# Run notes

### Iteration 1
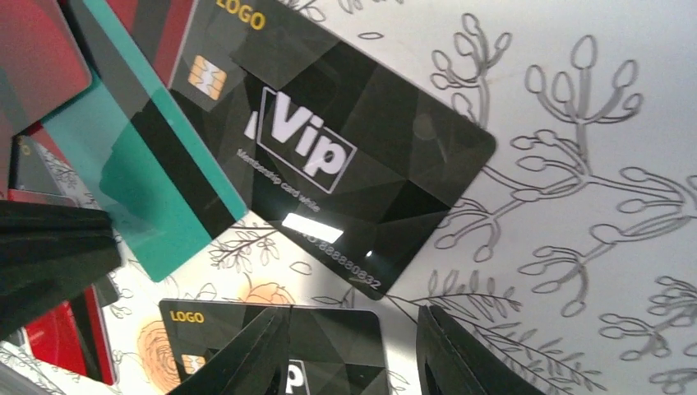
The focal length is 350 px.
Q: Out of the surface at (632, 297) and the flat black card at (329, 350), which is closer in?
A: the surface at (632, 297)
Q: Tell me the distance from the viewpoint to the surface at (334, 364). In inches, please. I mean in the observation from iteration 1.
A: about 4.3 inches
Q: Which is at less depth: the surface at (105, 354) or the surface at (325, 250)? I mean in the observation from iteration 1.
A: the surface at (325, 250)

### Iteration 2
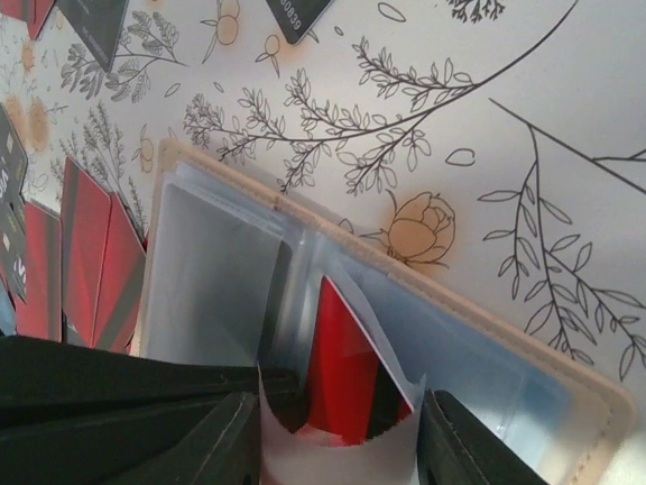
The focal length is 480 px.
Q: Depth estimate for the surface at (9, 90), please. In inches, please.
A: about 11.6 inches
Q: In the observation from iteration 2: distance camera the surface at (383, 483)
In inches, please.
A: about 4.3 inches
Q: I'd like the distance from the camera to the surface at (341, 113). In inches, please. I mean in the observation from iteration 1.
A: about 3.5 inches

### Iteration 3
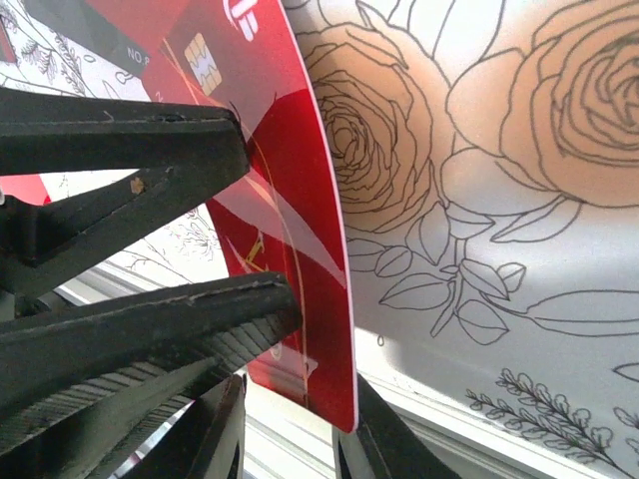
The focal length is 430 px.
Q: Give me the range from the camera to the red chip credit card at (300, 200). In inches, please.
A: about 3.2 inches
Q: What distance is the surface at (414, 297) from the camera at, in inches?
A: about 3.5 inches
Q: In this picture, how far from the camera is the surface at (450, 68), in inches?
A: about 2.5 inches

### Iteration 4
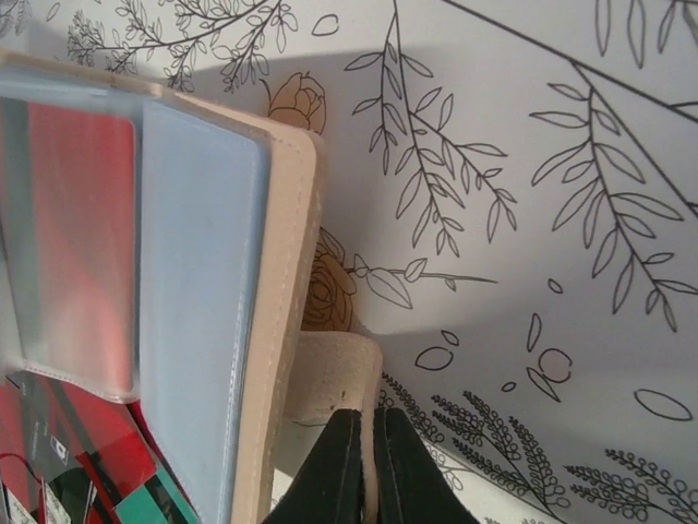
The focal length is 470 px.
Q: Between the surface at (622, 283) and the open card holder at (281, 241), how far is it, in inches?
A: about 2.2 inches
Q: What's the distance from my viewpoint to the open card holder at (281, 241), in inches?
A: about 3.3 inches
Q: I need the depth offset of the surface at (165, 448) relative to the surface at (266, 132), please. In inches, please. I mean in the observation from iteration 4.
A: about 1.8 inches
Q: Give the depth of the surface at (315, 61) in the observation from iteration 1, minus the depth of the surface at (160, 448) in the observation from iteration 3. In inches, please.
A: 1.1 inches
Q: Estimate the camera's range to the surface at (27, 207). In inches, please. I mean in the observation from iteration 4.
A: about 5.7 inches
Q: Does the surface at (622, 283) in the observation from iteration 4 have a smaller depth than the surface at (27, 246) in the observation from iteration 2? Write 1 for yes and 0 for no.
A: 1
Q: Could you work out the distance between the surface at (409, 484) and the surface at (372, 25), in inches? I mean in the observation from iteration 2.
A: about 4.2 inches
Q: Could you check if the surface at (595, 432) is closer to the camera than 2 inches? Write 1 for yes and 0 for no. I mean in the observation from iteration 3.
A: 0
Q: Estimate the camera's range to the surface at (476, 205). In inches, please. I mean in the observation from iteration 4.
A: about 3.3 inches
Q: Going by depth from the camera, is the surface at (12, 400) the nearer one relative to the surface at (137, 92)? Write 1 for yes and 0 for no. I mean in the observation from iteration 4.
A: 0
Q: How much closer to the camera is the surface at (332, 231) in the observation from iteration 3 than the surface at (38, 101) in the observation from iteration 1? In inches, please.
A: 1.7 inches
